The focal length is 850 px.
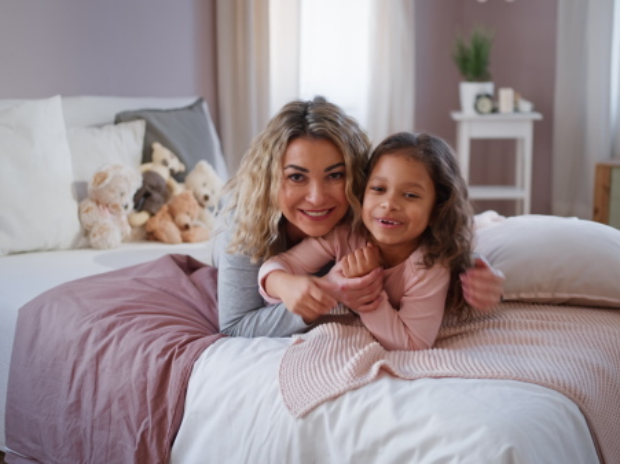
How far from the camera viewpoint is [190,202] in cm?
262

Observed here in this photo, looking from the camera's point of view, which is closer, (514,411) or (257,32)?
(514,411)

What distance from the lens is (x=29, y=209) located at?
2316mm

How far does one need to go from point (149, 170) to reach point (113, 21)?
93cm

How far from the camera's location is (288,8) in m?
3.88

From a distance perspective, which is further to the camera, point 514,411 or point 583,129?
point 583,129

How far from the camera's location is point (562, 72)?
454 cm

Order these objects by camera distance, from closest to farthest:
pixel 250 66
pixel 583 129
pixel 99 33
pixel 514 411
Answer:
pixel 514 411, pixel 99 33, pixel 250 66, pixel 583 129

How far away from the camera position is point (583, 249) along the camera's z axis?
1707 millimetres

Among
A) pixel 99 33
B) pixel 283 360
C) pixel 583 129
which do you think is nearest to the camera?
pixel 283 360

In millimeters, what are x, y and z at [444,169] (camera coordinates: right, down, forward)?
(237, -110, 1482)

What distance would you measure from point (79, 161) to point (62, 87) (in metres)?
0.65

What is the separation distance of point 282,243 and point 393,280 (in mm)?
239

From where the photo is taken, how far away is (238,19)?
382 cm

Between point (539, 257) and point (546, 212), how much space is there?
10.7ft

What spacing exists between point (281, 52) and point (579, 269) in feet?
8.29

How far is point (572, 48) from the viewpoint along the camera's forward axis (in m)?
4.48

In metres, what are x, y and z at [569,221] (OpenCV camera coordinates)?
(0.59, -0.02, 1.89)

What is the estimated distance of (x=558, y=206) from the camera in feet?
15.2

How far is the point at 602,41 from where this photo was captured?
4.31 m

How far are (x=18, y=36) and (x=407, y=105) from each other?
2.08 m

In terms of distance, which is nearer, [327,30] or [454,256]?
[454,256]

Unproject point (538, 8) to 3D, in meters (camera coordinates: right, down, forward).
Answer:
(1.27, -1.25, 4.68)
